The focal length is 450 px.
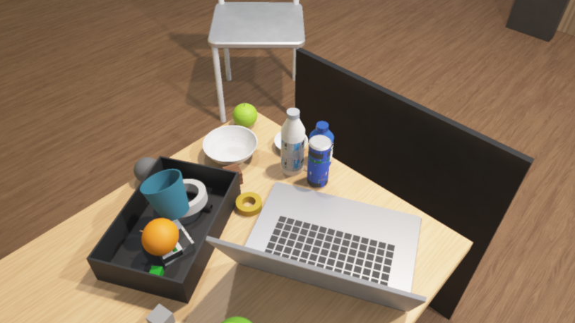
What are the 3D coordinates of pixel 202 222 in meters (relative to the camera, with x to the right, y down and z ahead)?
(-0.193, 0.139, 1.031)

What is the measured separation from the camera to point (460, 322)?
1554 millimetres

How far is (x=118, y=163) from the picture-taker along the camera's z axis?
210.9 centimetres

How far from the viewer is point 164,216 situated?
943mm

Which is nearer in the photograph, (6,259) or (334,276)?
(334,276)

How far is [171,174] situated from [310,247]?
337 mm

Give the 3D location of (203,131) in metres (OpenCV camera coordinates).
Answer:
(-0.424, -0.151, 2.279)

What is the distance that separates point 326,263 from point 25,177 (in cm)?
167.5

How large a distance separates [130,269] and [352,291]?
1.372ft

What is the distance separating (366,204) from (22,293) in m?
0.743

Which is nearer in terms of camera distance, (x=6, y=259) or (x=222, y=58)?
(x=6, y=259)

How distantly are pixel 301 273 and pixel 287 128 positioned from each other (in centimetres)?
37.5

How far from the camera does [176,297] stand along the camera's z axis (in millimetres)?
885

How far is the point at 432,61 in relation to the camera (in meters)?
2.773

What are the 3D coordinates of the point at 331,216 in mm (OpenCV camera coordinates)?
(101, 125, 1034)

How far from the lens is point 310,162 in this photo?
1060 mm

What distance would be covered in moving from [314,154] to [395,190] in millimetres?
475

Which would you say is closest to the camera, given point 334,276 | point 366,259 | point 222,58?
point 334,276

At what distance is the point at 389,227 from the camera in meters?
1.011

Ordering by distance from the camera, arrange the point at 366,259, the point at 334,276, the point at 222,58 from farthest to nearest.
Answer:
1. the point at 222,58
2. the point at 366,259
3. the point at 334,276

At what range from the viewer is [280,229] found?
3.302ft

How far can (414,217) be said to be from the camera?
1032 millimetres
